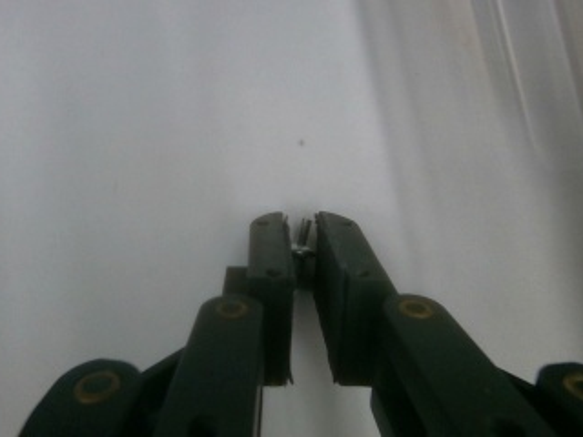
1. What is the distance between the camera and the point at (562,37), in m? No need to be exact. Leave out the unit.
0.12
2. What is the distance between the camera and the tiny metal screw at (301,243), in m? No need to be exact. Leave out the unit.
0.10
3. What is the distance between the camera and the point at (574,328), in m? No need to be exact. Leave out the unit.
0.12
